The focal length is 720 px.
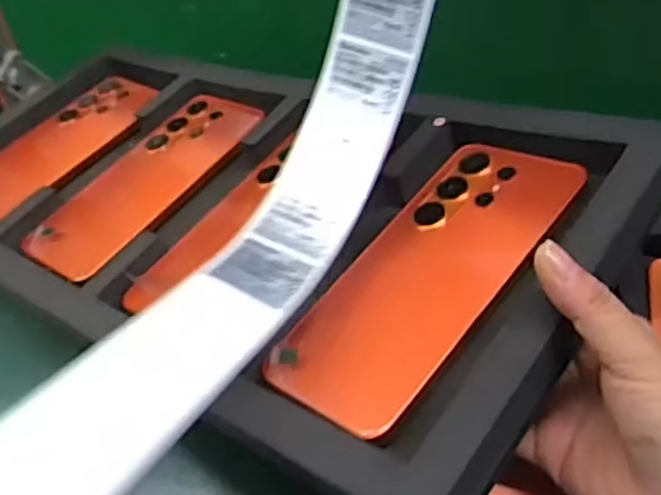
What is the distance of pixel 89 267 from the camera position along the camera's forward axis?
446mm

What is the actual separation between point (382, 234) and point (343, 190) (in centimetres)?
3.3

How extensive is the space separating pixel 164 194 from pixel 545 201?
0.834 feet

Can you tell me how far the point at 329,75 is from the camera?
1.192ft

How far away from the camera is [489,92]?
150.8 cm

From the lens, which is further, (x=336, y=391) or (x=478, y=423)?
(x=336, y=391)

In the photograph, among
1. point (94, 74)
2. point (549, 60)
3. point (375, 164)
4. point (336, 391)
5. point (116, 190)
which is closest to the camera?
point (336, 391)

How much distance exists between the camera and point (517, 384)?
259 millimetres

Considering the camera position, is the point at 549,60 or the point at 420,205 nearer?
the point at 420,205

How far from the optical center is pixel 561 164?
354mm

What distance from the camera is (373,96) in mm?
355

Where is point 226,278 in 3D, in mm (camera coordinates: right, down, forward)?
(-45, 14, 322)

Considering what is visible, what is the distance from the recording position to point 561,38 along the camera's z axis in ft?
4.53

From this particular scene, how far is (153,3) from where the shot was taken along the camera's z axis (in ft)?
3.38

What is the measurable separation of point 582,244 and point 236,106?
0.29 m

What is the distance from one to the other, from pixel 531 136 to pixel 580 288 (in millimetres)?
133

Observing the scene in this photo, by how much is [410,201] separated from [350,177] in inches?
1.69

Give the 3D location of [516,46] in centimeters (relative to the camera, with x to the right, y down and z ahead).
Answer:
(38.5, -40.8, 148.1)

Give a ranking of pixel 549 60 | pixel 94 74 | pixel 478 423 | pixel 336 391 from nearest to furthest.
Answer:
pixel 478 423 < pixel 336 391 < pixel 94 74 < pixel 549 60

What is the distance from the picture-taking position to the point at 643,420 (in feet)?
0.82

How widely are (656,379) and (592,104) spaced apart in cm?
115.7

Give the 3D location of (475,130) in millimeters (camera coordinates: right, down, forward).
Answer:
(80, -63, 393)

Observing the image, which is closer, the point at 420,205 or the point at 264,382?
the point at 264,382
